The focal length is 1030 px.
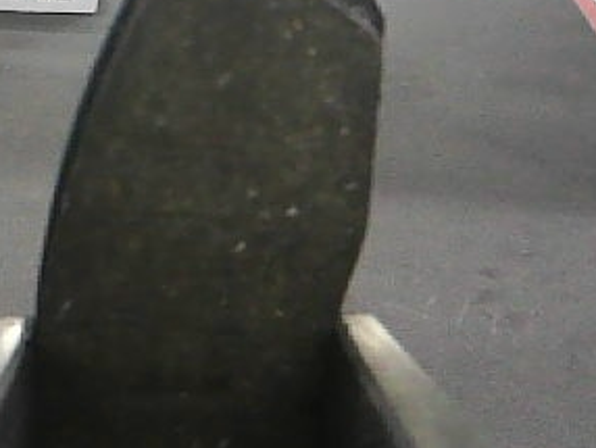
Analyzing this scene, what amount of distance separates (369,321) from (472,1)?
3.803 feet

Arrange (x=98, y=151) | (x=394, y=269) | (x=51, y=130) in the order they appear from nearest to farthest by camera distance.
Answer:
(x=98, y=151), (x=394, y=269), (x=51, y=130)

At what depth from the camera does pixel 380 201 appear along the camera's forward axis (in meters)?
0.763

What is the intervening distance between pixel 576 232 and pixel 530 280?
82mm

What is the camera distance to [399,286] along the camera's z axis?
0.666m

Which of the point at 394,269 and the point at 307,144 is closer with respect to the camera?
the point at 307,144

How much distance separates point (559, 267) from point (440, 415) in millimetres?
621

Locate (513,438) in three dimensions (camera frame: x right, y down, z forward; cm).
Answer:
(10.6, 10.6, 54.4)

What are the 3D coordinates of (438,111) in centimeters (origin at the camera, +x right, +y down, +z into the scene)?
(12.3, -10.0, 92.6)

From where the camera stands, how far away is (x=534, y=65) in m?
1.046

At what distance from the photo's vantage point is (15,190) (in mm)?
726

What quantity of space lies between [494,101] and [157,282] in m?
0.871

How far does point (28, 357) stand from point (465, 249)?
2.021ft

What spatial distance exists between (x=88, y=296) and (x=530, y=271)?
608mm

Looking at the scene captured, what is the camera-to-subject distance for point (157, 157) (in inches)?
4.35

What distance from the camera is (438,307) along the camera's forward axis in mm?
649

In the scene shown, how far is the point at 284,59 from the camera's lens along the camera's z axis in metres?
0.111

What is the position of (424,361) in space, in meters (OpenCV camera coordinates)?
(0.069, 0.076, 0.599)

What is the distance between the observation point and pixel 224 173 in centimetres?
11.2

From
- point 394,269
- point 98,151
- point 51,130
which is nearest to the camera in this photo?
point 98,151

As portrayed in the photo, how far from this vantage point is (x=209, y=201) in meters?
0.112

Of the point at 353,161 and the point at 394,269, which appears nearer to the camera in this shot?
the point at 353,161

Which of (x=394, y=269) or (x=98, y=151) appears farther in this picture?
(x=394, y=269)
